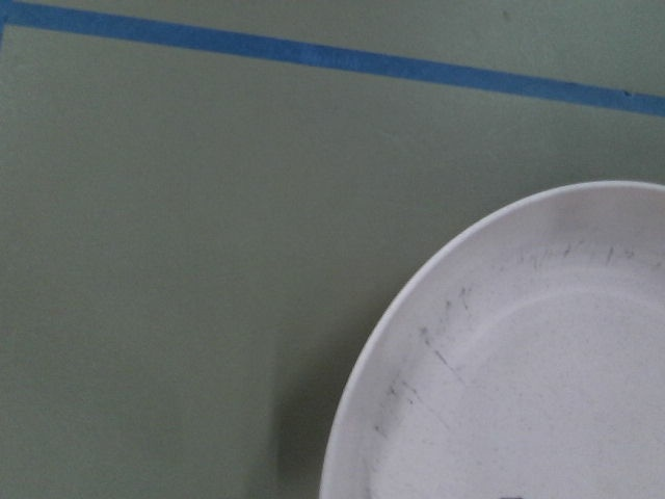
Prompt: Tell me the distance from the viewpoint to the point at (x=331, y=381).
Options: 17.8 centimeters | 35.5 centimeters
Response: 17.8 centimeters

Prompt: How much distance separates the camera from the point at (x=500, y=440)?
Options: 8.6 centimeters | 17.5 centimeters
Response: 17.5 centimeters

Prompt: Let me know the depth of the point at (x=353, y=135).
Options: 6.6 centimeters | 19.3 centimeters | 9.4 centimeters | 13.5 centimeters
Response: 19.3 centimeters

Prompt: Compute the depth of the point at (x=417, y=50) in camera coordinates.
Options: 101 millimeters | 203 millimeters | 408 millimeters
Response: 203 millimeters

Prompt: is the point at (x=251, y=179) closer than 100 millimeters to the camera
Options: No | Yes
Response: No

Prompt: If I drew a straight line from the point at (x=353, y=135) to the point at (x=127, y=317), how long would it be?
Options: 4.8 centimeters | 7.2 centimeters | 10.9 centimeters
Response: 10.9 centimeters

